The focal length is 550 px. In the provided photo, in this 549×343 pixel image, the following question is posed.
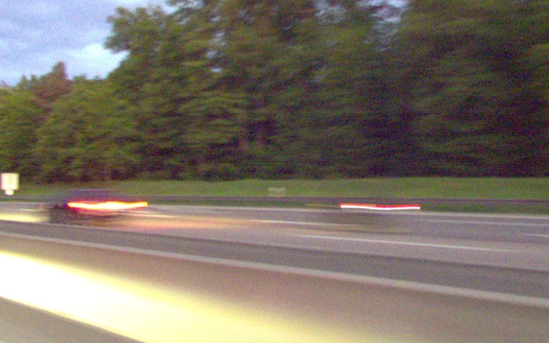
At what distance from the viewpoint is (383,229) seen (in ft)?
59.3

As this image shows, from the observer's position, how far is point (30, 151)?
77.7 m

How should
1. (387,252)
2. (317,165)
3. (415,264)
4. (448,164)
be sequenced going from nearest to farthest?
(415,264) → (387,252) → (448,164) → (317,165)

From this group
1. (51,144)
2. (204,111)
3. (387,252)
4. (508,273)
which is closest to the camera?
(508,273)

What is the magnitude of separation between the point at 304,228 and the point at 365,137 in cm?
3246

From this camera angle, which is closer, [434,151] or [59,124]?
[434,151]

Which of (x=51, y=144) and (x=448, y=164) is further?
(x=51, y=144)

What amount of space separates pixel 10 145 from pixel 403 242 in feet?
253

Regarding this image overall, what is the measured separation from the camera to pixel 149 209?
63.4 ft

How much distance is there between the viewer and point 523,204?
24817 millimetres

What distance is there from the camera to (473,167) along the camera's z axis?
38.8 m

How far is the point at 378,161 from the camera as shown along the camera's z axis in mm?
50245

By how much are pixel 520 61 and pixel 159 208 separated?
29.1 meters

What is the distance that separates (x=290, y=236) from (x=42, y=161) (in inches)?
2645

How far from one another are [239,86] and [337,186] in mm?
27911

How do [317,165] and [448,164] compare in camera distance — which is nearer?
[448,164]

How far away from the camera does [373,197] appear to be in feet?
117

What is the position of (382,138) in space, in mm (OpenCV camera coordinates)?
(10250, -3068, 51620)

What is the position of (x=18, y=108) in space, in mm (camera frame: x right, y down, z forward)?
(-35935, -8586, 80059)

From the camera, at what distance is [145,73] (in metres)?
80.8

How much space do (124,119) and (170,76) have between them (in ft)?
24.5

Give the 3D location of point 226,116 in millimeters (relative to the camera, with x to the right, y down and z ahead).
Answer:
(-5484, -6247, 64286)

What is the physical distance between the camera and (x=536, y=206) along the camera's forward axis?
26.0 m
